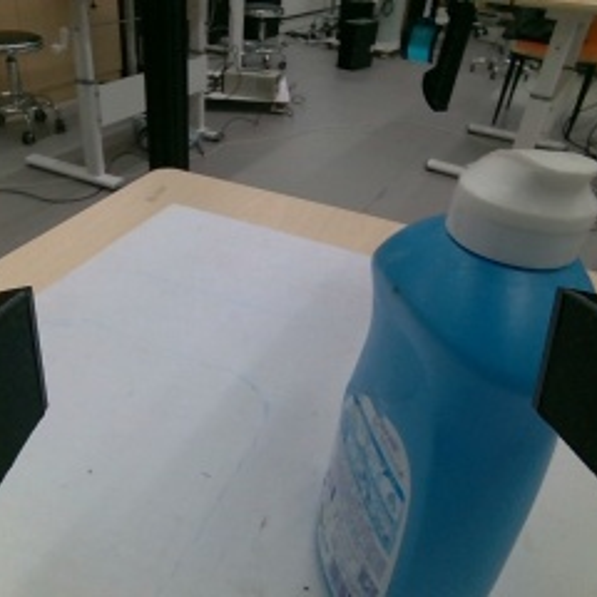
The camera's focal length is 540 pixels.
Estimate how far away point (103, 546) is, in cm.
24.6
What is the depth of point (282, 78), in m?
3.243
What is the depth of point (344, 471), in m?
0.212
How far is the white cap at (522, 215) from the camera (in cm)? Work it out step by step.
Physical size ≈ 2.7 cm
Opposite edges: (522, 150), (522, 264)
Size in the image = 264 - 150 = 114 px
Distance = focal length · physical size / size in the image = 540 · 2.7 / 114 = 12.8 cm
